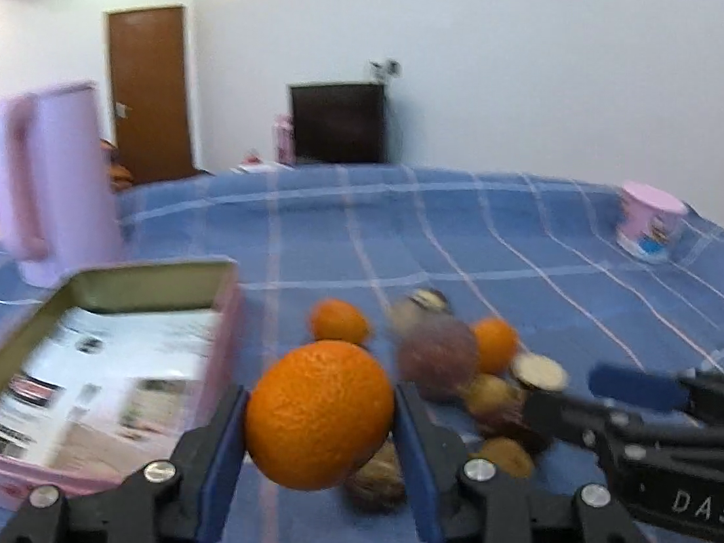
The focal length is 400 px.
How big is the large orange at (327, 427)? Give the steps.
True size ≈ 3.7 cm
Edge pixels: (276, 362), (359, 468)
Apparent size = √((359 - 276)² + (468 - 362)²) = 135 px
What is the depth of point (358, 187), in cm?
48.4
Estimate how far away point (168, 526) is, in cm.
6.5
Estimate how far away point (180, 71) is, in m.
3.731
